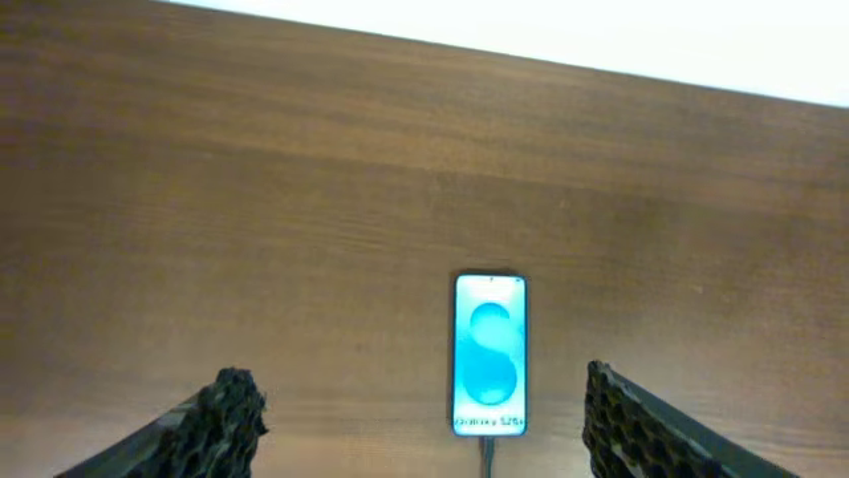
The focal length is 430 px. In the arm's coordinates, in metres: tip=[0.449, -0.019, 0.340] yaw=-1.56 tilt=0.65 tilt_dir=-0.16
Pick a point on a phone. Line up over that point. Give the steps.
Phone: pixel (491, 294)
Spot straight below the gripper: (379, 334)
Offset right in the image ≈ 0.113 m
Offset up in the image ≈ 0.042 m
Image right, in the arm's axes = (cos(yaw), sin(yaw)) = (cos(-1.56), sin(-1.56)) = (0.011, -1.000)
Image up, in the arm's axes = (-sin(yaw), cos(yaw)) = (1.000, 0.011)
Move = offset right · image right + offset up · image up = 0.113 · (0.011, -1.000) + 0.042 · (1.000, 0.011) = (0.043, -0.113) m
Goal = tip + move = (0.449, -0.019) + (0.043, -0.113) = (0.492, -0.132) m
Distance to move = √(0.043² + (-0.113)²) = 0.121 m
Already lined up (within 0.02 m)? 0.121 ≥ 0.02, so no
